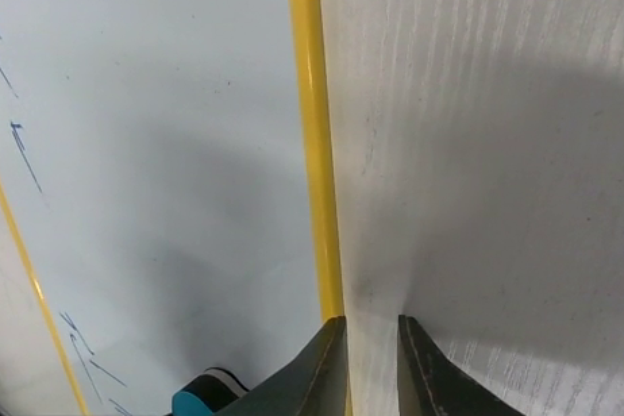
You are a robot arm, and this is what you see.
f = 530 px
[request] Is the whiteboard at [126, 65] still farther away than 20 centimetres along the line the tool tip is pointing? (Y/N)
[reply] N.
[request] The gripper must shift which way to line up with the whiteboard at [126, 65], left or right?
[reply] Left, no doubt.
